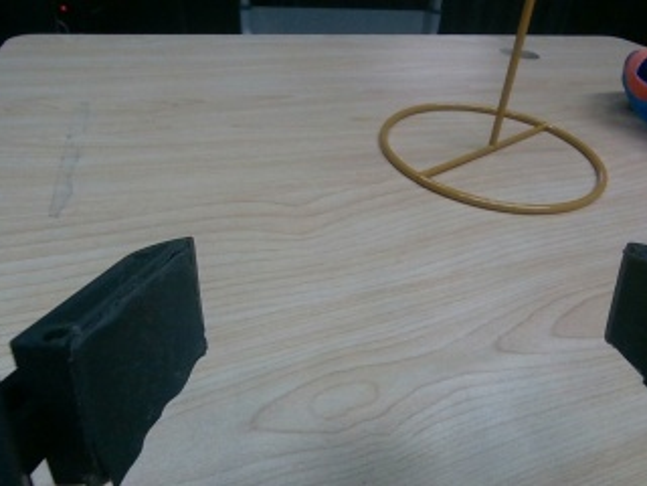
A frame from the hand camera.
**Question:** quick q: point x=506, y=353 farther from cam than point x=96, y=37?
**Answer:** No.

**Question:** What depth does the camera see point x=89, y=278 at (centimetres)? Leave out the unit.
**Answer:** 19.9

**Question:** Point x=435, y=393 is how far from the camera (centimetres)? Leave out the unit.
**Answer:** 15.6

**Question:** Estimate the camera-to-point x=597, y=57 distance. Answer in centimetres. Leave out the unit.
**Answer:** 54.7

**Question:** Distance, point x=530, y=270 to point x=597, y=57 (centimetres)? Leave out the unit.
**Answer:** 49.9

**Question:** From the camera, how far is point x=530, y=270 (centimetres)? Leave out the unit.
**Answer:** 21.0

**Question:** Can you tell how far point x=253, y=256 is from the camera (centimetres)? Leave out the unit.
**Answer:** 21.3

